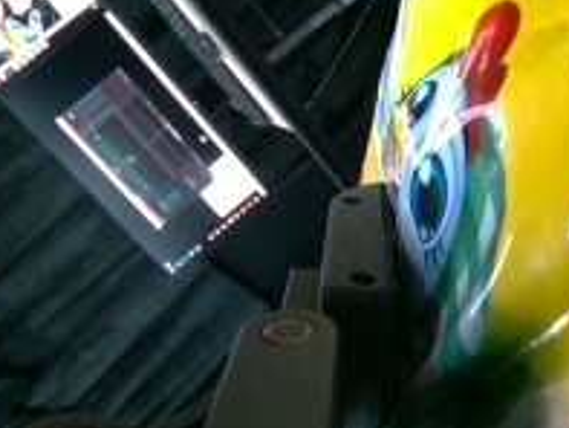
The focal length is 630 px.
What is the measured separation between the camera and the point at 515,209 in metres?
0.065

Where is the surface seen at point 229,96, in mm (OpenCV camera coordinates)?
(-139, -316, 1765)

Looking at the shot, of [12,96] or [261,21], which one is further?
[261,21]

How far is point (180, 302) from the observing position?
2151 mm

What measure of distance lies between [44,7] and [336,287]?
1.766m

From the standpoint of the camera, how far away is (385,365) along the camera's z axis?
0.093 metres

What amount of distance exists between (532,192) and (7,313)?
227.6 cm

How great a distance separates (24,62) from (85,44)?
150 millimetres

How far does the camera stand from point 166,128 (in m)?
1.735

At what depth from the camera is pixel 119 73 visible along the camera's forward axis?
1711 millimetres

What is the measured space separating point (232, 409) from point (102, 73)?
5.715ft

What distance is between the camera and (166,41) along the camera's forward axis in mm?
1870

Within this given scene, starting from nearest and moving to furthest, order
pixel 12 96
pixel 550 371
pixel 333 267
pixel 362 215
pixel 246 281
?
pixel 550 371 → pixel 333 267 → pixel 362 215 → pixel 12 96 → pixel 246 281

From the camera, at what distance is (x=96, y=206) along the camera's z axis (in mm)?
2102

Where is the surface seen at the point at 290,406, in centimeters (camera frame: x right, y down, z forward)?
(0.1, 2.0, 6.6)

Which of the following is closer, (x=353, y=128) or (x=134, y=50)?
(x=134, y=50)

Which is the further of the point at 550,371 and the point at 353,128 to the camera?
the point at 353,128

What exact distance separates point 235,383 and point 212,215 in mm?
1705

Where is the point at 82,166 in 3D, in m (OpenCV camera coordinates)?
(-0.510, -0.121, 1.736)

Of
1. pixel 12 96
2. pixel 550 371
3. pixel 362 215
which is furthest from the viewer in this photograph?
pixel 12 96

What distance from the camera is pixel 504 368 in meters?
0.068

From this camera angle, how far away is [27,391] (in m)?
2.170

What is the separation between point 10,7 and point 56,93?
0.223 meters
